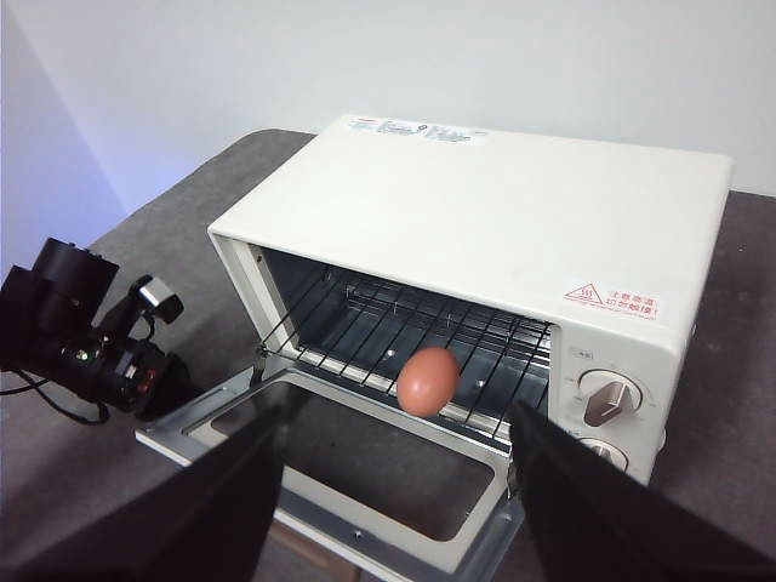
from the fingertips, is the oven located at (542, 257) under 49 centimetres away
Yes or no? Yes
What's the forward offset of the egg located at (427, 381) from the fingertips along the tool axis? [cm] Number only. 27
What side-to-side motion aligns the claw with the egg located at (427, 381)? [cm] Number only. Count right as positive. 2
